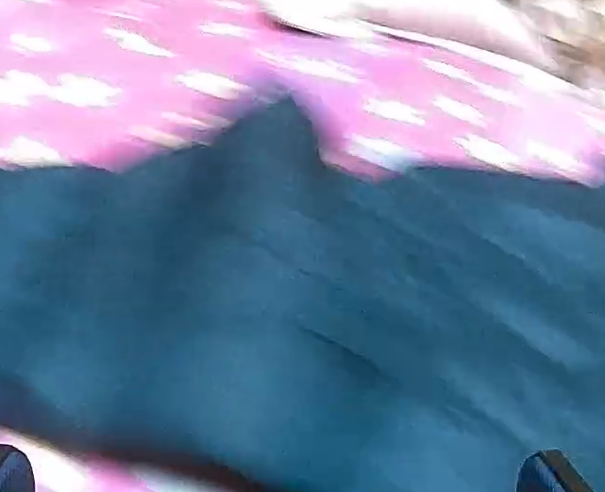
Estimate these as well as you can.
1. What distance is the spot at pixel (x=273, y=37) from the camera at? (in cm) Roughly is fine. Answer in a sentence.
The z-distance from the camera to the spot at pixel (x=273, y=37) is 56cm.
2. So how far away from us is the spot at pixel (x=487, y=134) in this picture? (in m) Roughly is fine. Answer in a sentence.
The camera sees the spot at pixel (x=487, y=134) at a depth of 0.47m.
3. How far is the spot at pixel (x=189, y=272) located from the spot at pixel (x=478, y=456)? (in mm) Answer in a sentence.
A straight line from the spot at pixel (x=189, y=272) to the spot at pixel (x=478, y=456) would be 125mm long.
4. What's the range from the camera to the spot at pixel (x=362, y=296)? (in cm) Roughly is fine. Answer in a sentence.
The spot at pixel (x=362, y=296) appears at a camera distance of 22cm.
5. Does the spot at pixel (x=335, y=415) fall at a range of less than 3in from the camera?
No
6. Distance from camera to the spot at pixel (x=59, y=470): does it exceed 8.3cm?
Yes
